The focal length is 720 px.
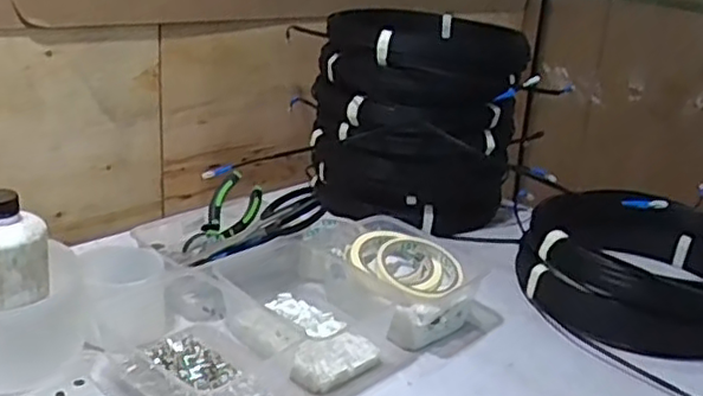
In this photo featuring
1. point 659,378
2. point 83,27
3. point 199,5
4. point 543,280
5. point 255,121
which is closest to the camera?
point 659,378

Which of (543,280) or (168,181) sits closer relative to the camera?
(543,280)

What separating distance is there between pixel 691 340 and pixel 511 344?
0.18m

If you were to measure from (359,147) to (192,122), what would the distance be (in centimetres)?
31.2

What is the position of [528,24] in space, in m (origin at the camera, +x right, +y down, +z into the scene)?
(0.416, -0.407, 1.679)

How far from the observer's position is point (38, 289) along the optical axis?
0.60 metres

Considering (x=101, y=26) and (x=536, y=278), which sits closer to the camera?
(x=536, y=278)

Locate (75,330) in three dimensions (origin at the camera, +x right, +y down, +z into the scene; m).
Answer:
(-0.238, 0.114, 0.619)

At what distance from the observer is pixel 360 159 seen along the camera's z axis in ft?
3.09

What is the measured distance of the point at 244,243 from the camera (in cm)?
79.7

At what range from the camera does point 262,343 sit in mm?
682

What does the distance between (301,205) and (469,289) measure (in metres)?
0.20

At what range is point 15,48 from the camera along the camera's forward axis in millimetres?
878

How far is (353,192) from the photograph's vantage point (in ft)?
3.19

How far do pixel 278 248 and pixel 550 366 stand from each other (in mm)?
306

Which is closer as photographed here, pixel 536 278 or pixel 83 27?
pixel 536 278

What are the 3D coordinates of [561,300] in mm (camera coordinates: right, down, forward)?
(228, 111, 775)

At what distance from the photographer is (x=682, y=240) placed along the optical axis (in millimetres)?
914

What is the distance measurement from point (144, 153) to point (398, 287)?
0.53 meters

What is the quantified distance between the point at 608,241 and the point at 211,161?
2.024ft

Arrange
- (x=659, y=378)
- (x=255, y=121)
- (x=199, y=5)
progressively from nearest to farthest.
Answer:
(x=659, y=378) < (x=199, y=5) < (x=255, y=121)

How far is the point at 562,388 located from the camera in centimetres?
66.8

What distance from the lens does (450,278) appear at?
0.75 m
